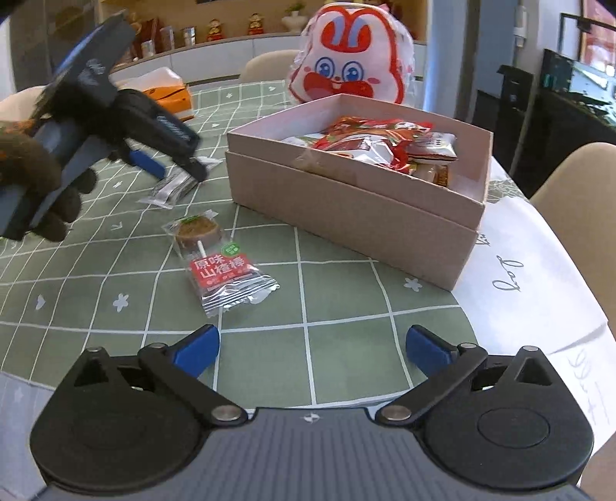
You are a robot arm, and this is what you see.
> Do you have the beige box in sight?
yep
> What's the 3D distance the rabbit-face bag seen at (354, 58) to the surface at (322, 271), in cm?
36.1 cm
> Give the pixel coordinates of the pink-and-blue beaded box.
pink-and-blue beaded box not found
> Which one's further back, the packet seen at (171, 190) or the surface at (418, 251)?
the packet seen at (171, 190)
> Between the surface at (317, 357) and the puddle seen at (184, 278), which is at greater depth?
no puddle visible
